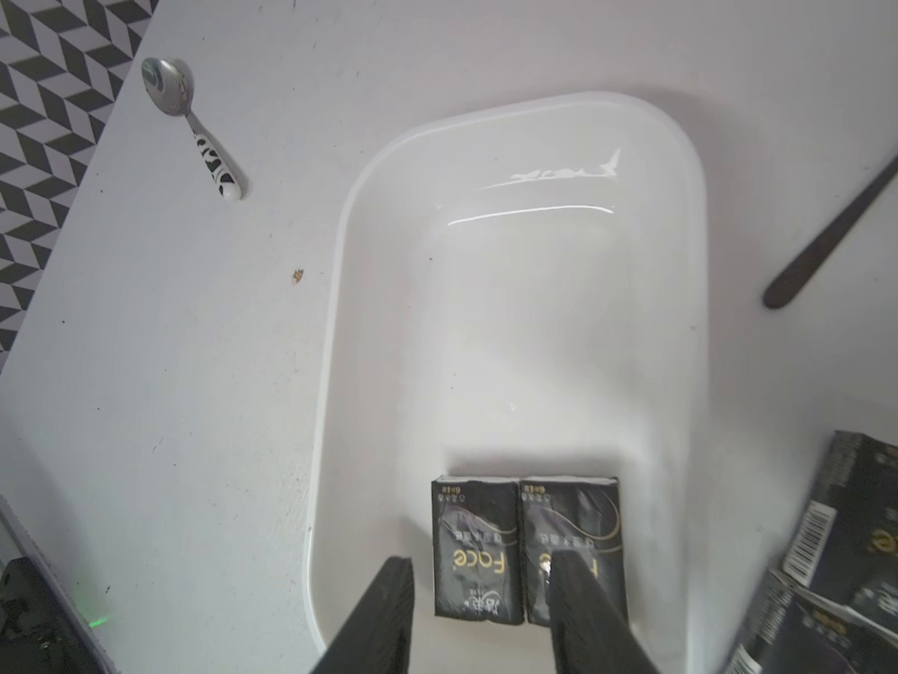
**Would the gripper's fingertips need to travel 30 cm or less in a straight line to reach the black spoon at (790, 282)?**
yes

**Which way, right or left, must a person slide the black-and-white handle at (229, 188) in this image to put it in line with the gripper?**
right

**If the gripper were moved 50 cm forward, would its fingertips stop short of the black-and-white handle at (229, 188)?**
no

